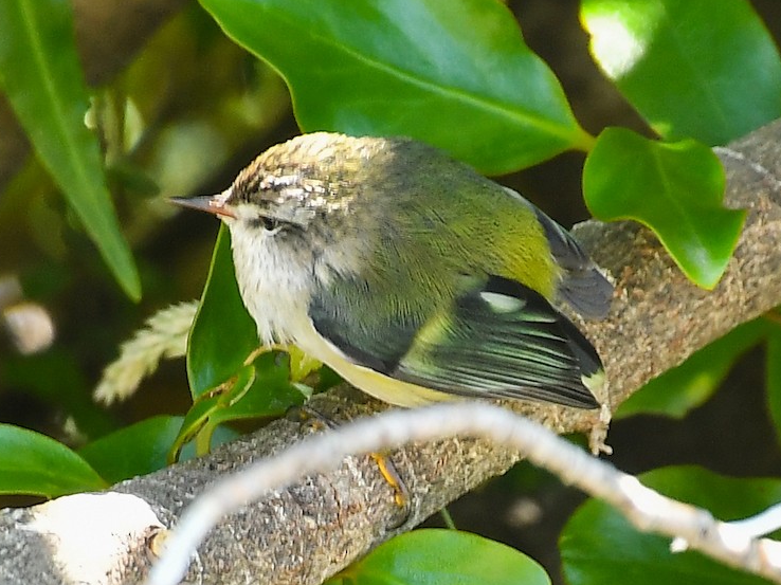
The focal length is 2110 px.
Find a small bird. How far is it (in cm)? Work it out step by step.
Pixel: (412, 274)
Edge pixels: (176, 198), (599, 362)
Size in pixels = √((599 − 176)² + (362 − 198)²) = 454 px
Physical size ≈ 7.3 cm
Depth = focal length × physical size ÷ size in pixels = 2110 × 7.3 ÷ 454 = 33.9 cm
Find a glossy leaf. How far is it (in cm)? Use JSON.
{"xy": [396, 51], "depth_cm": 34.5}
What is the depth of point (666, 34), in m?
0.36
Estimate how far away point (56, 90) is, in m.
0.36
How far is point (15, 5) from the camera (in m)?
0.36
